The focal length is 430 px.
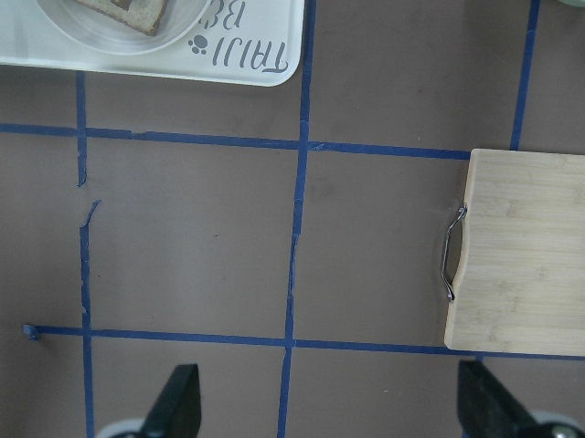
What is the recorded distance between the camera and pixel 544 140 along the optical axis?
47.0cm

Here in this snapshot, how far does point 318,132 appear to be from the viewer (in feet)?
1.531

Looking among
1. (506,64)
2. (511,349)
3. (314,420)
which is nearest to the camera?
(506,64)

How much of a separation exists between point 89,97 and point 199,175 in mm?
143

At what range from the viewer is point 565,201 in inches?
18.45

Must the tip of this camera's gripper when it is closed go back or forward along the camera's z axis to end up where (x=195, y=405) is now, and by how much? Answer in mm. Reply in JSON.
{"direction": "back", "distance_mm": 21}

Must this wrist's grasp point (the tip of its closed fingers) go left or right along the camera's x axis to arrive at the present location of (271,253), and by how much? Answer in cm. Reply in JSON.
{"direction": "left", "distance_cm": 3.8}

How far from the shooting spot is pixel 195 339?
1.677 feet

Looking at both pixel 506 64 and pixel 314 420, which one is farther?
pixel 314 420

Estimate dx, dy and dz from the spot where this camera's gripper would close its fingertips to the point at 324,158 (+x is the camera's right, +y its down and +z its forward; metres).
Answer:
(0.021, -0.125, 0.312)

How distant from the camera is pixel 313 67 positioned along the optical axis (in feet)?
1.489

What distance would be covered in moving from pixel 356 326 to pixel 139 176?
305mm

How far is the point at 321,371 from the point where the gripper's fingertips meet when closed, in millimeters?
385

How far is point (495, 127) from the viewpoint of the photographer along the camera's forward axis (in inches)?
18.41

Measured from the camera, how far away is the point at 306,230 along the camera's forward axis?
0.487 metres

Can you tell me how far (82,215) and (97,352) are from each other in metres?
0.169

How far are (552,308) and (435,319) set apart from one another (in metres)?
0.133

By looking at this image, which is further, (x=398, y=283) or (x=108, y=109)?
(x=398, y=283)

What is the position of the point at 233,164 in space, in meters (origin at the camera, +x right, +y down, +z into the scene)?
(-0.068, -0.061, 0.472)

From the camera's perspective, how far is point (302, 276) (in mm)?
498

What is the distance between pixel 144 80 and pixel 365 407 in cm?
46.4

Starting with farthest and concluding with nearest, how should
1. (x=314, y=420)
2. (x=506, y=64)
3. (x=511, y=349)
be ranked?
(x=314, y=420) > (x=511, y=349) > (x=506, y=64)

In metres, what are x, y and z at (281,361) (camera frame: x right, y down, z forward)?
(-0.016, 0.174, 0.518)

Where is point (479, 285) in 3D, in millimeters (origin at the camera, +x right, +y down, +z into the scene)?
(212, 76, 486)

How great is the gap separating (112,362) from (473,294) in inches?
17.17

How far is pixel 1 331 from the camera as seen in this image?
0.504m

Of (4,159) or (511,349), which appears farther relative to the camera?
(511,349)
